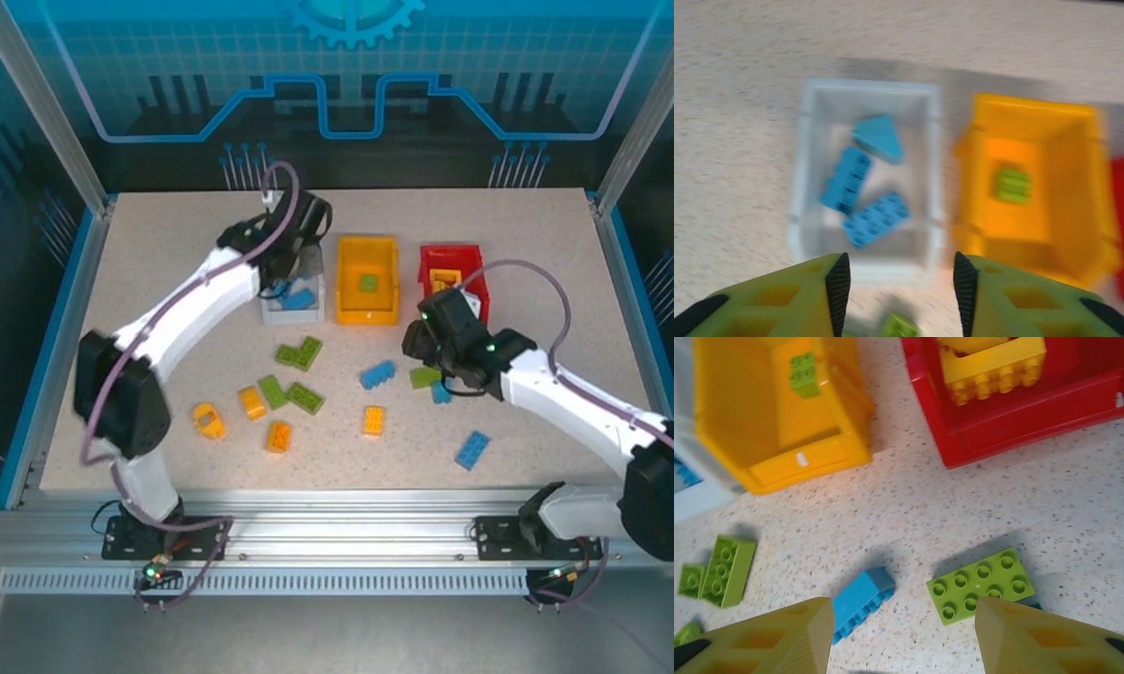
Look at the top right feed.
Q1. What about the yellow-orange bin seen at x=1068, y=182, within 43cm of the jaw tips? Return a boolean.
A1. True

Q2. Report the horizontal and vertical correction that brings the gripper in line with the white-grey bin seen at x=871, y=88.
A2. 2.9cm to the left, 2.6cm up

Q3. Determine if the end effector, advanced 10cm along its pointing direction, would still be short of the white-grey bin seen at x=871, y=88. Return a boolean.
A3. True

